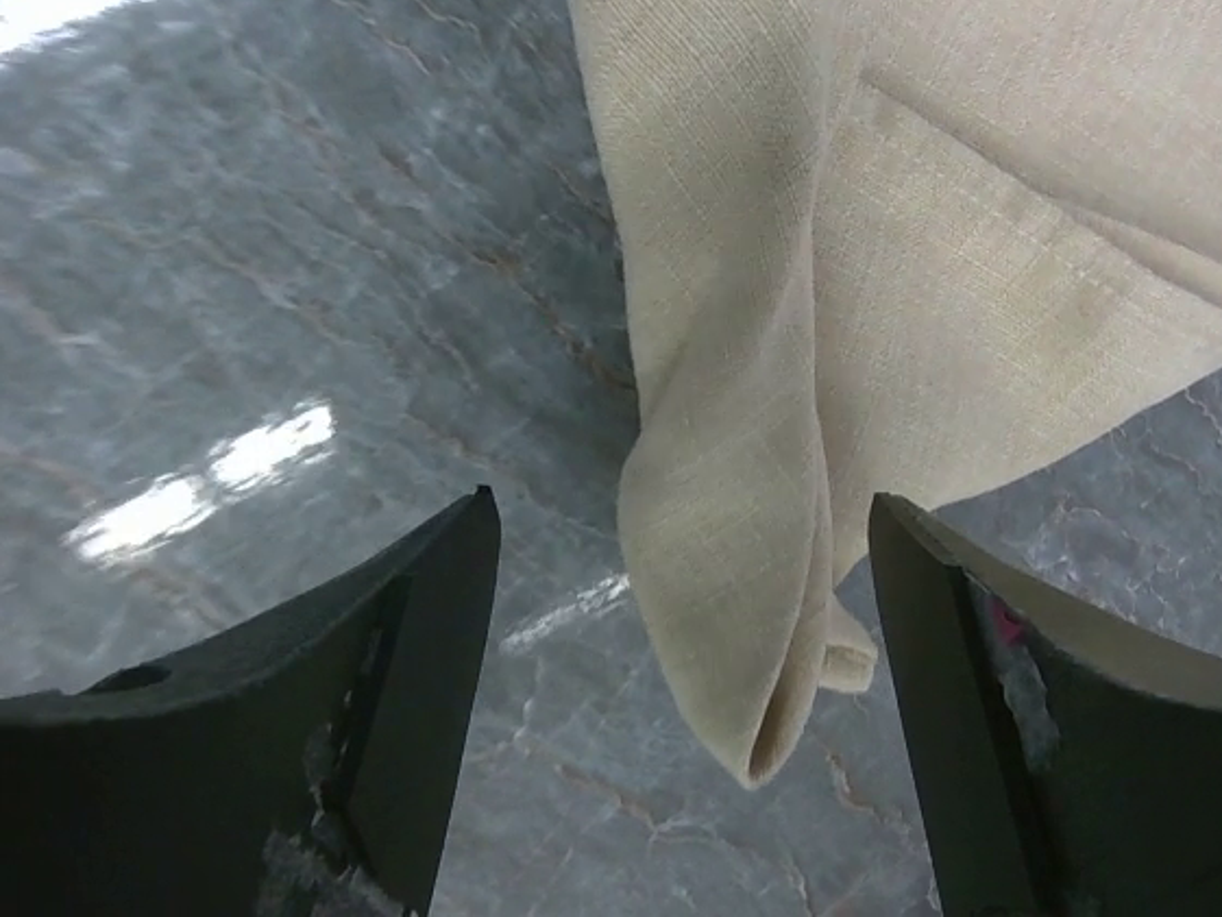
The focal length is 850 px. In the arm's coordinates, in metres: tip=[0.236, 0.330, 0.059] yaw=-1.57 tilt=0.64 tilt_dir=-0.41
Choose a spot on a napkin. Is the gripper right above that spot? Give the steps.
Napkin: at (752, 593)
Where the gripper would land: (662, 486)
Offset right in the picture ≈ 0.015 m
Offset up in the picture ≈ -0.019 m
Picture right, in the arm's axes = (cos(yaw), sin(yaw)) = (cos(-1.57), sin(-1.57)) = (0.001, -1.000)
Picture up, in the arm's axes = (-sin(yaw), cos(yaw)) = (1.000, 0.001)
Move = offset right × picture right + offset up × picture up = 0.015 × (0.001, -1.000) + (-0.019) × (1.000, 0.001) = (-0.019, -0.015) m
Goal = tip + move = (0.236, 0.330) + (-0.019, -0.015) = (0.217, 0.315) m
Distance to move = √((-0.019)² + (-0.015)²) = 0.024 m
Lined up (within 0.02 m)? 0.024 ≥ 0.02, so no
